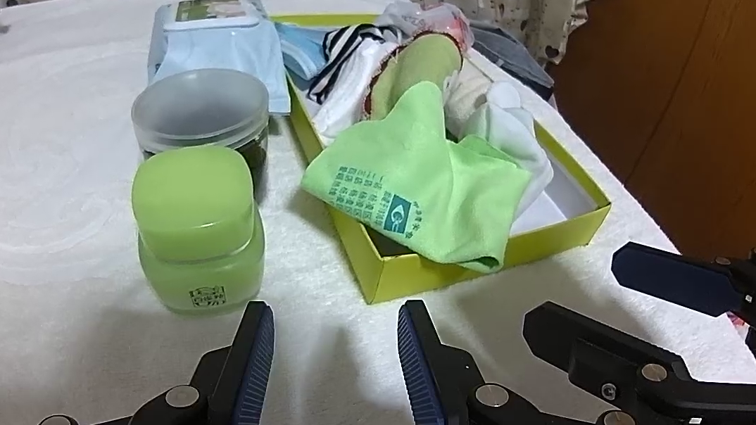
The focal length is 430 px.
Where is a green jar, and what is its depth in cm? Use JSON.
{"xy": [191, 197], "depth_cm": 15.3}
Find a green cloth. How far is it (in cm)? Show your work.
Pixel: (441, 197)
Edge pixels: (351, 126), (513, 218)
Span in the image = sqrt((513 - 351)**2 + (218 - 126)**2) = 186 px
True span ~ 8.9 cm
Depth = focal length * true span / span in the image = 430 * 8.9 / 186 = 20.6 cm
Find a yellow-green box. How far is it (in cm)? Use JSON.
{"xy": [394, 274], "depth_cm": 18.0}
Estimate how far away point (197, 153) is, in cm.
17.1
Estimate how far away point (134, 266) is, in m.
0.197
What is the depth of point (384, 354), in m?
0.177
